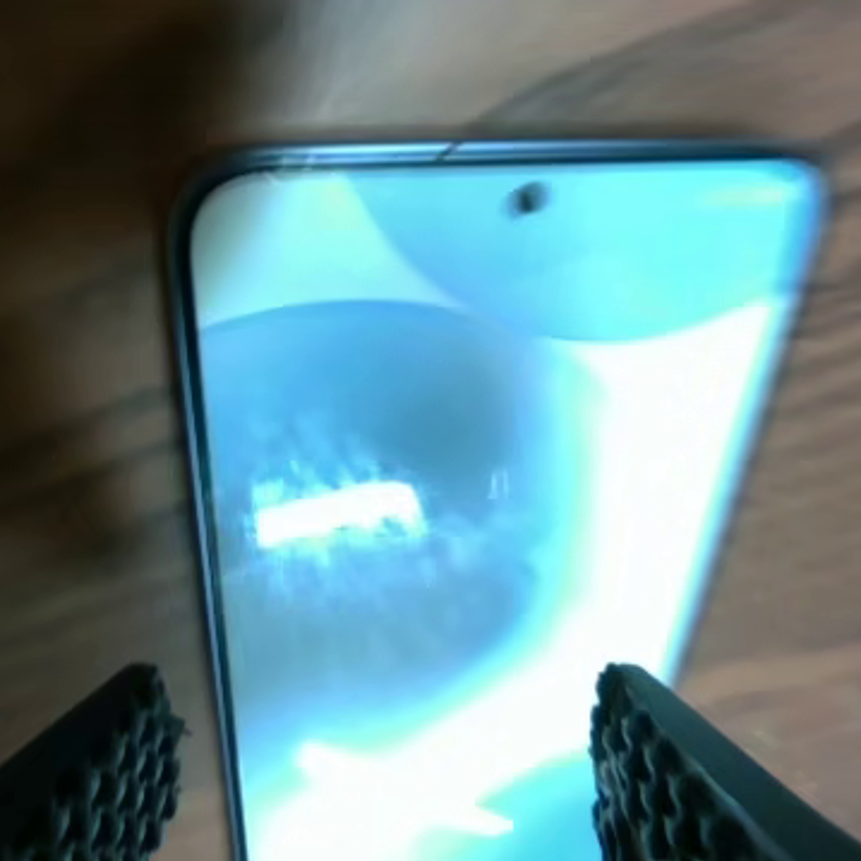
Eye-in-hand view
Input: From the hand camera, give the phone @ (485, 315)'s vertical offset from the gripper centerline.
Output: Up by 4.3 centimetres.
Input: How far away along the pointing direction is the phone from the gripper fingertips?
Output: 2.3 centimetres.
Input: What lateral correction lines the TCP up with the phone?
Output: Right by 1.6 centimetres.
